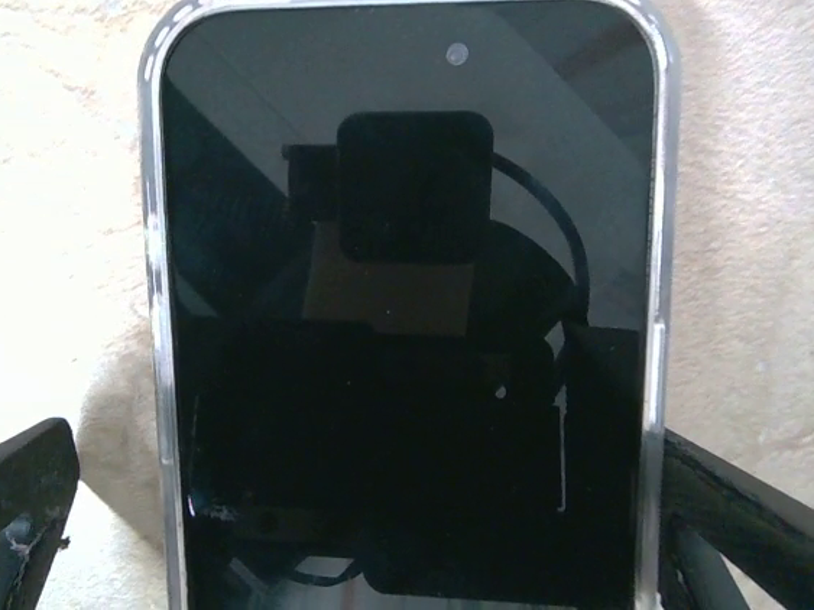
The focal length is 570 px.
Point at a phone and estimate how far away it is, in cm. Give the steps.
Location: (409, 323)
Opposite edges: (149, 292), (668, 290)
Size in pixels = sqrt((668 - 149)^2 + (292 - 290)^2) = 519 px
Actual size: about 7.4 cm
Distance from the camera = focal length * actual size / size in pixels = 570 * 7.4 / 519 = 8.1 cm
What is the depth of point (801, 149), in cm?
9.0
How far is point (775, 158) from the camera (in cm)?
9.0
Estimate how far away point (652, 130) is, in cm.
7.5
